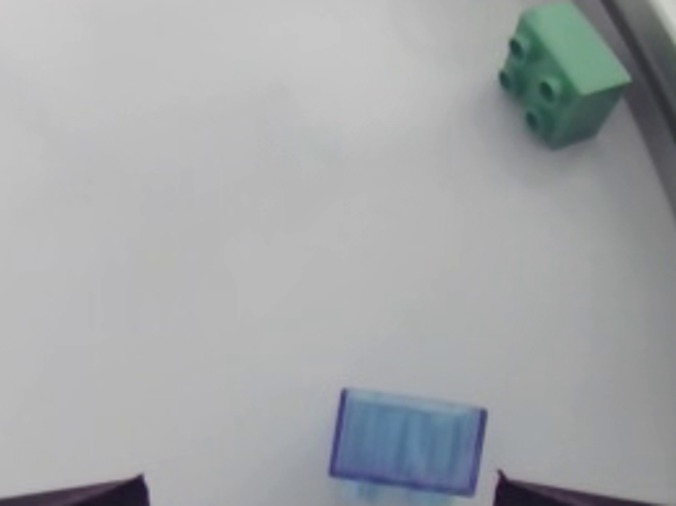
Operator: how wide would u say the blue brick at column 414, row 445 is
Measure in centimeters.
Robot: My estimate is 1.9 centimeters.
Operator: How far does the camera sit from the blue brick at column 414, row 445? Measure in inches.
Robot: Looks like 4.7 inches.
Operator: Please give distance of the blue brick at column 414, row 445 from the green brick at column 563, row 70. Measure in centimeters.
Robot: Approximately 10.5 centimeters.
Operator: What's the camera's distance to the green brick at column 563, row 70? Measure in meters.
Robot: I'd say 0.134 meters.
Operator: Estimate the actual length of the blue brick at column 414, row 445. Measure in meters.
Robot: My estimate is 0.031 meters.
